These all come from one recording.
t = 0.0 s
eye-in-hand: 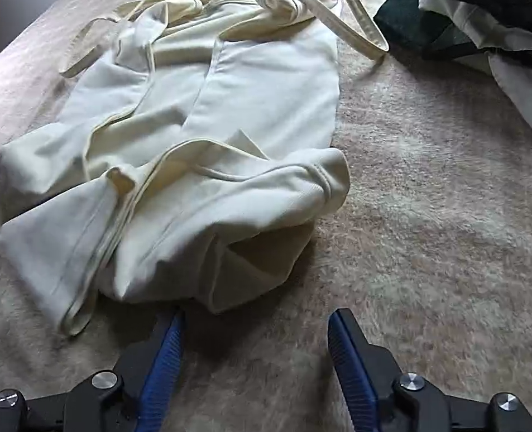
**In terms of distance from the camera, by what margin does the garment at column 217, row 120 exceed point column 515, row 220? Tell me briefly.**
5.3 centimeters behind.

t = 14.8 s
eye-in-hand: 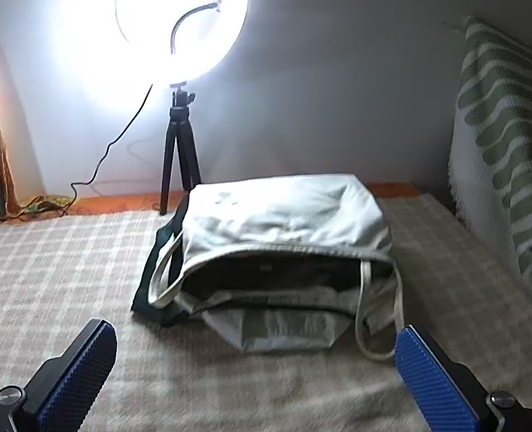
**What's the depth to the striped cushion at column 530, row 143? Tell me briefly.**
Depth: 52.6 centimeters.

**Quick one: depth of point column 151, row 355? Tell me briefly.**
Close to 35.4 centimeters.

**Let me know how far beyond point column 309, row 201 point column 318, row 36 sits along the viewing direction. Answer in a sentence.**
Point column 318, row 36 sits 10.9 centimeters further back.

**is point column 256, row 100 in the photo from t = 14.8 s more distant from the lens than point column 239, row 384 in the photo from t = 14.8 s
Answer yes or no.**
Yes.

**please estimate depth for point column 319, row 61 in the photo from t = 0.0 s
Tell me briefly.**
Roughly 21.2 centimeters.

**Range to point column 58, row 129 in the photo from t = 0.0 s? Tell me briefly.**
Maybe 19.2 centimeters.

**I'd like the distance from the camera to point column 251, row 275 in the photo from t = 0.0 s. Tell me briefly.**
Looks like 13.1 centimeters.

